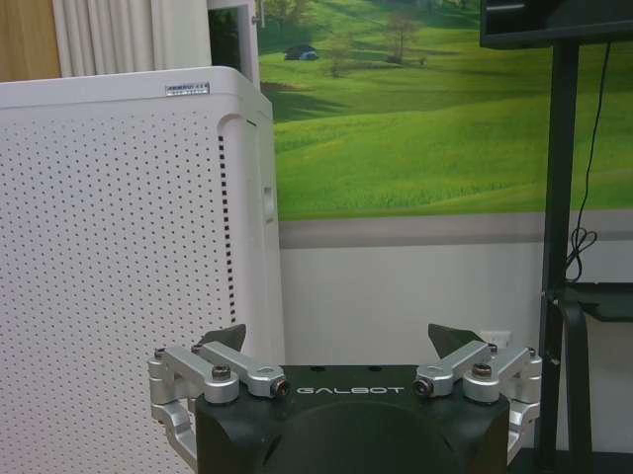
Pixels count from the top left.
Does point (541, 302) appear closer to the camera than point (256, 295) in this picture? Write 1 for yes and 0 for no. 0
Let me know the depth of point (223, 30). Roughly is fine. around 1082mm
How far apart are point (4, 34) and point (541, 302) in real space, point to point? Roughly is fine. around 1422mm
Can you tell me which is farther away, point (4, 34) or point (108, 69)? point (108, 69)
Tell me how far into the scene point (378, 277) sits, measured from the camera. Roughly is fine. around 1142mm
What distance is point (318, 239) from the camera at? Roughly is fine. around 1144mm
